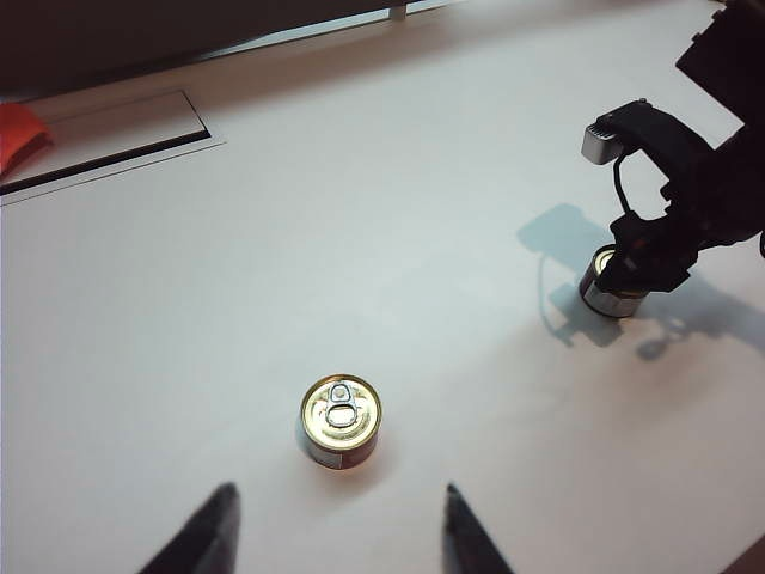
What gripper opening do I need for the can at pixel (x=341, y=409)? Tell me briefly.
Probably around 52 millimeters.
